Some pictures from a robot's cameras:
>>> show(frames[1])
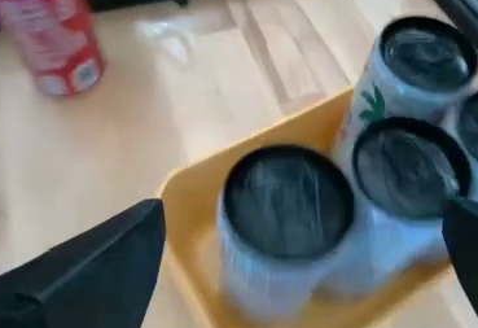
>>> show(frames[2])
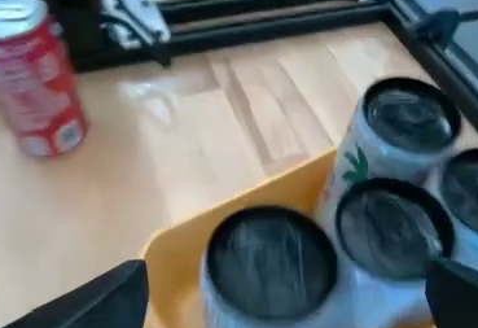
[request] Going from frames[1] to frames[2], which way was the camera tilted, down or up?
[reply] up
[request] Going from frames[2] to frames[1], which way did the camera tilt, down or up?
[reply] down
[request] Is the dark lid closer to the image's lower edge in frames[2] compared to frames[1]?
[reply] yes
